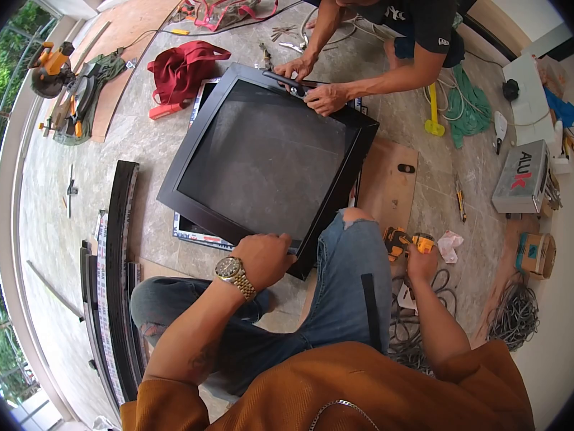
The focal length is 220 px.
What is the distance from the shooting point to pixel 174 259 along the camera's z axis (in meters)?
0.76

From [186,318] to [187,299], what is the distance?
0.258 feet

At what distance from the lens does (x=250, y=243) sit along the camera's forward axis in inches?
13.97

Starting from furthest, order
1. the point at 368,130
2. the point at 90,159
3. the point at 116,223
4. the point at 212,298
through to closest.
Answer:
1. the point at 90,159
2. the point at 116,223
3. the point at 368,130
4. the point at 212,298

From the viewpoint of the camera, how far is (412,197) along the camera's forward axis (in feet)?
2.40

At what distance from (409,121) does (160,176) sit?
40.05 inches

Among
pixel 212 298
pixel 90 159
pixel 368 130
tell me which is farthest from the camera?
pixel 90 159

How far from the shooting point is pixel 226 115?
0.75 metres

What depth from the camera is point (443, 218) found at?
734 mm

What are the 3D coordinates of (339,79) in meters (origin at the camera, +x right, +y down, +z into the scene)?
(0.207, -0.535, 0.733)

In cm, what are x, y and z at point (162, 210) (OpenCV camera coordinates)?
(-48.3, -1.7, 76.1)

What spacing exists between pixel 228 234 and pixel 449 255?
33.52 inches

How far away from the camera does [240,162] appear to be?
0.75m

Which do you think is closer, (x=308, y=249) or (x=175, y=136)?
(x=308, y=249)

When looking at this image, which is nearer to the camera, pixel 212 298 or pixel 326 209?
pixel 212 298

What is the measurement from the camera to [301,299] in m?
0.75

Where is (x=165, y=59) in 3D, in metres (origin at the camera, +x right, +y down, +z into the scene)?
(-0.483, -0.618, 0.609)

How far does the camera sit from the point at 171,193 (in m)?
0.64

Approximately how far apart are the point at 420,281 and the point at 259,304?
1.488 feet

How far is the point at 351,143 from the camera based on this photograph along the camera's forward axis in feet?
2.09

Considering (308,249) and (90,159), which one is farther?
(90,159)

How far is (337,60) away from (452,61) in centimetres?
49.3

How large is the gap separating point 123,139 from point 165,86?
0.34 metres
